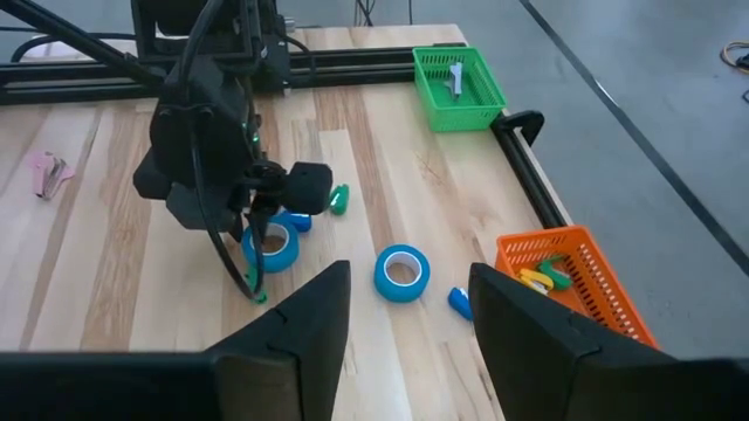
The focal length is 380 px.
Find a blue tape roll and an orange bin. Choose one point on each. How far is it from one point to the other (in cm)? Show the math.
Blue tape roll: pixel (402, 292), depth ≈ 40.8 cm
Orange bin: pixel (593, 297), depth ≈ 42.1 cm
Gap across the image ≈ 21.5 cm
Depth gap = 42.1 − 40.8 = 1.3 cm
Distance = √(gap across the image² + depth gap²) = √(21.5² + 1.3²) = 21.5 cm
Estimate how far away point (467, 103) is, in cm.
62.2
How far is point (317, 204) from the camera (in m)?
0.358
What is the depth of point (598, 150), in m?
1.873
